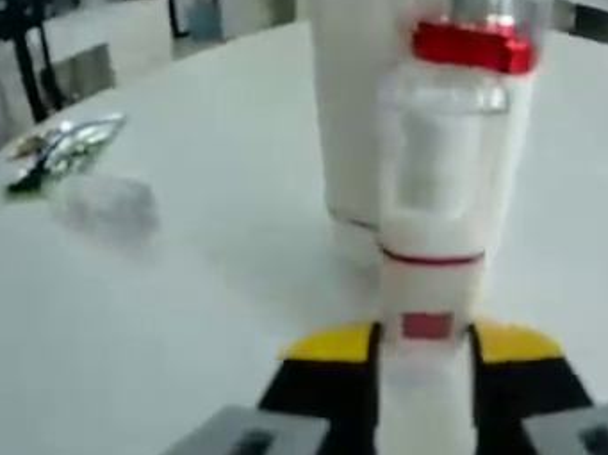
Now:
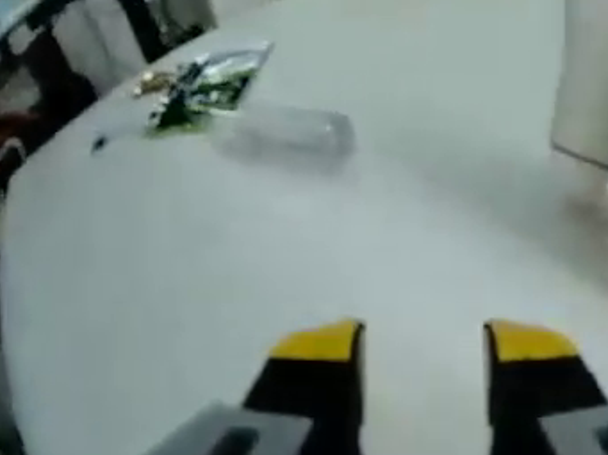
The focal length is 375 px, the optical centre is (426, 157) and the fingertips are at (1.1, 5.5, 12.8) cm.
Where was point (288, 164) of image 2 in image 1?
[103, 235]
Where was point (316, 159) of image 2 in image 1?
[125, 232]
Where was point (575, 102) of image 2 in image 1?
[334, 155]
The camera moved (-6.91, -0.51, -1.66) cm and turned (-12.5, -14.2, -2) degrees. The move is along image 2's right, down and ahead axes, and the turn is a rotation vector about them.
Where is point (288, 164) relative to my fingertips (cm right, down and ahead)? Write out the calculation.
Same point in image 1: (103, 235)
Lens distortion: too large to triangulate
Depth: about 25.1 cm
Right of the camera: about -9.7 cm
Down from the camera: about 0.5 cm
From the fingertips = (right, down, depth) - fingertips = (-9.7, 0.5, 25.1) - (1.1, 5.5, 12.8) = (-10.8, -5.0, 12.3) cm
Between the fingers? no
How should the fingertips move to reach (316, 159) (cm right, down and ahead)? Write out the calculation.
Same point in image 1: (125, 232)
Lens distortion: too large to triangulate
Depth: about 25.3 cm
Right of the camera: about -7.6 cm
Down from the camera: about 0.1 cm
From the fingertips = (right, down, depth) - fingertips = (-7.6, 0.1, 25.3) - (1.1, 5.5, 12.8) = (-8.7, -5.4, 12.5) cm
Between the fingers? no
